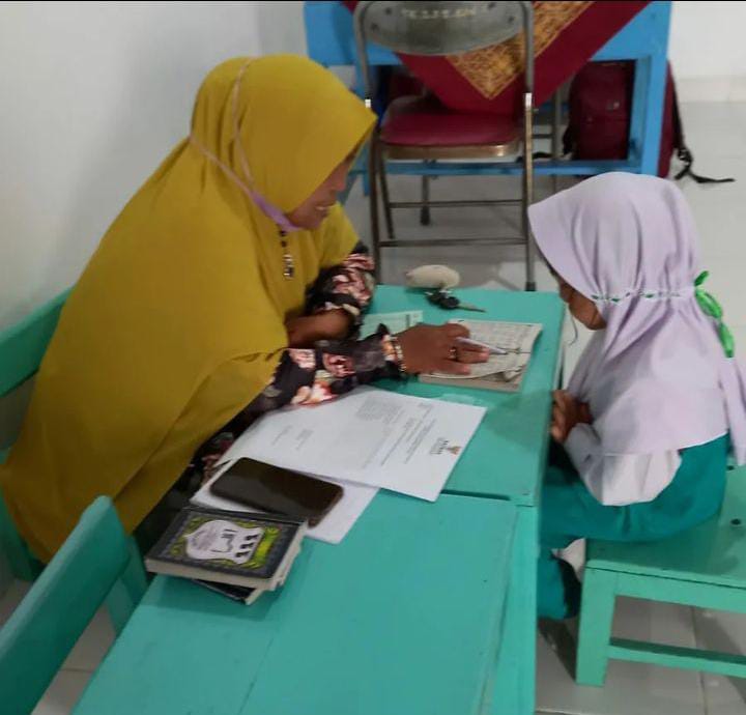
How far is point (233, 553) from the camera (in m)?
0.866
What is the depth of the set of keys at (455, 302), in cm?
150.2
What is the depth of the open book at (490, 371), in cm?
128.4
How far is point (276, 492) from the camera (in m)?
0.988
